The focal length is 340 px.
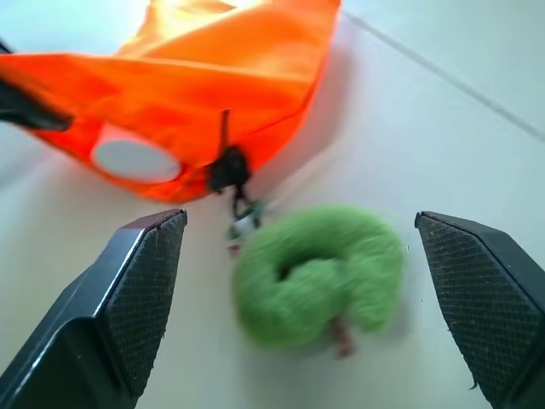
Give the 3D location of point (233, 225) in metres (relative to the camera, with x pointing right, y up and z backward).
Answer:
(-0.017, -0.011, -0.172)

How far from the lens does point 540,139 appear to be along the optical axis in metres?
0.19

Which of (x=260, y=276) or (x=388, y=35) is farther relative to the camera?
(x=388, y=35)

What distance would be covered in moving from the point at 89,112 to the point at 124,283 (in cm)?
11.4

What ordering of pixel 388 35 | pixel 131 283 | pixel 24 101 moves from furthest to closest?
pixel 388 35, pixel 24 101, pixel 131 283

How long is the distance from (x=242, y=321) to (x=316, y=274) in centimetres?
3.2

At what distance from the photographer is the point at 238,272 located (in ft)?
0.43

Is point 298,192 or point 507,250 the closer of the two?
point 507,250

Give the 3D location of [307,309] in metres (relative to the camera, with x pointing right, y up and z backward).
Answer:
(0.014, -0.037, -0.119)

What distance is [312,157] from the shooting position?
194mm

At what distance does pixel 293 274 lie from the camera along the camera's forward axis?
0.13 m

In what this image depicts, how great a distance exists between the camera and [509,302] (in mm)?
63

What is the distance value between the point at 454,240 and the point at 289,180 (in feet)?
0.36

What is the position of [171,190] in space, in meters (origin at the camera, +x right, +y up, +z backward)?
(-0.051, 0.007, -0.176)

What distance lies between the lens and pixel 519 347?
6.0 centimetres

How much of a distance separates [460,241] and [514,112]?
7.01 inches

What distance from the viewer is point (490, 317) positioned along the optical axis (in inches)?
2.67

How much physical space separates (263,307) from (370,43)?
223 millimetres

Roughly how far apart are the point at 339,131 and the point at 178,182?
10.0 centimetres

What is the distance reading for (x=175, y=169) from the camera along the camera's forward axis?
0.17 meters

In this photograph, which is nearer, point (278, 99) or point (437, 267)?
point (437, 267)

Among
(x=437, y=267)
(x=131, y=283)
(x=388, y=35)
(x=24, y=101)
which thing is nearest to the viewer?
(x=131, y=283)

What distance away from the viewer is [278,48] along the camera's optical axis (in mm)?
189
